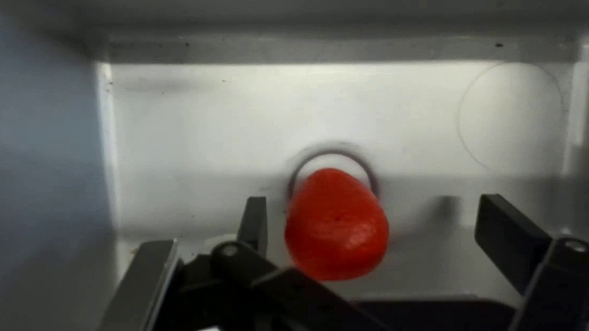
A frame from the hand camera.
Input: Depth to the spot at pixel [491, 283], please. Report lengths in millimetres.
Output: Roughly 180 millimetres.
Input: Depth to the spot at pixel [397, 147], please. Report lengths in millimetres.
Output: Roughly 174 millimetres.
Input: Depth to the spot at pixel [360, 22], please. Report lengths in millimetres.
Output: Roughly 160 millimetres.
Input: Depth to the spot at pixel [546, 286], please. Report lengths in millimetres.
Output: Roughly 86 millimetres.
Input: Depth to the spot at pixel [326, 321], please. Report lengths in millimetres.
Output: Roughly 79 millimetres.
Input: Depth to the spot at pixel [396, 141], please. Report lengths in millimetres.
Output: Roughly 174 millimetres.
